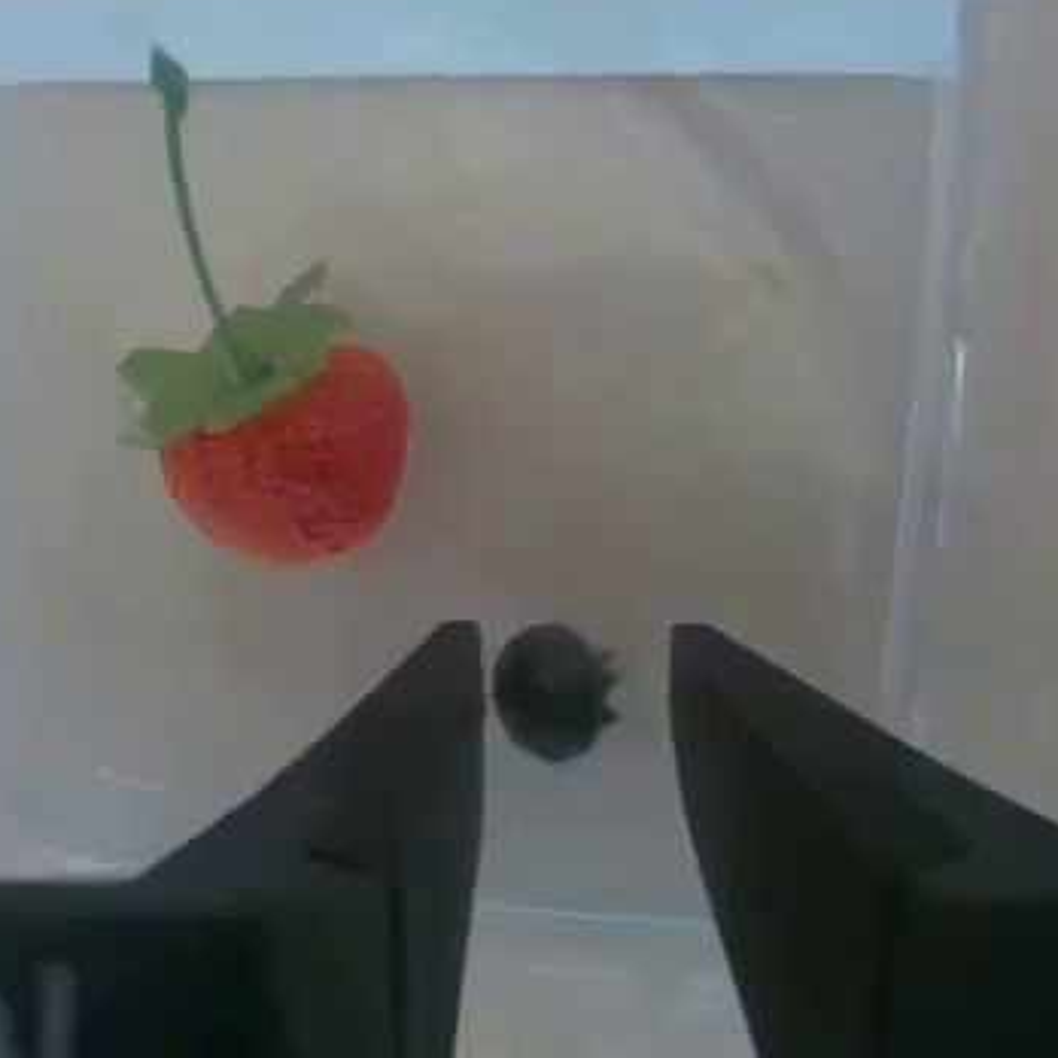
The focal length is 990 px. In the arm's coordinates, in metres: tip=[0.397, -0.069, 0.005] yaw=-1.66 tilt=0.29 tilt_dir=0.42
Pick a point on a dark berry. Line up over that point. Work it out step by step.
Dark berry: at (554, 688)
Going straight down, the gripper lands at: (603, 644)
Error right in the image ~ -0.006 m
Error up in the image ~ -0.006 m
Image right, in the arm's axes = (cos(yaw), sin(yaw)) = (cos(-1.66), sin(-1.66)) = (-0.089, -0.996)
Image up, in the arm's axes = (-sin(yaw), cos(yaw)) = (0.996, -0.089)
Move = error right * image right + error up * image up = -0.006 * (-0.089, -0.996) + (-0.006) * (0.996, -0.089) = (-0.005, 0.007) m
Target = tip + move = (0.397, -0.069) + (-0.005, 0.007) = (0.392, -0.062) m
Length of the move = sqrt((-0.005)**2 + 0.007**2) = 0.009 m
Already lined up (within 0.02 m)? 0.009 < 0.02, so yes
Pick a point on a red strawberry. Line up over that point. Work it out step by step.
Red strawberry: at (287, 448)
Going straight down, the gripper lands at: (603, 644)
Error right in the image ~ -0.034 m
Error up in the image ~ 0.025 m
Image right, in the arm's axes = (cos(yaw), sin(yaw)) = (cos(-1.66), sin(-1.66)) = (-0.089, -0.996)
Image up, in the arm's axes = (-sin(yaw), cos(yaw)) = (0.996, -0.089)
Move = error right * image right + error up * image up = -0.034 * (-0.089, -0.996) + 0.025 * (0.996, -0.089) = (0.028, 0.032) m
Target = tip + move = (0.397, -0.069) + (0.028, 0.032) = (0.425, -0.037) m
Length of the move = sqrt(0.028**2 + 0.032**2) = 0.043 m
Already lined up (within 0.02 m)? 0.043 >= 0.02, so no
